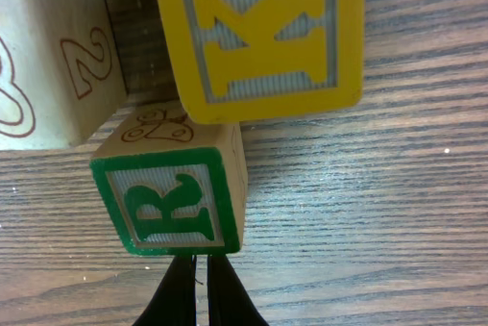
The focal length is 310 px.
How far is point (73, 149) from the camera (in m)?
0.104
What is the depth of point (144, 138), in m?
0.071
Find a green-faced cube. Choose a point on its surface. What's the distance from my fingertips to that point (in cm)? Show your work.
Where the fingertips would meet: at (208, 266), depth ≈ 9.5 cm
Green-faced cube: at (168, 165), depth ≈ 6.5 cm
Forward = object depth − fingertip depth = 6.5 − 9.5 = -3.0 cm
Right of the fingertips ≈ -0.8 cm
Down from the fingertips ≈ -3.2 cm
Total distance = √(forward² + right² + down²) = √((-3.0)² + (-0.8)² + (-3.2)²) = 4.5 cm
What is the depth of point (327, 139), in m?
0.089
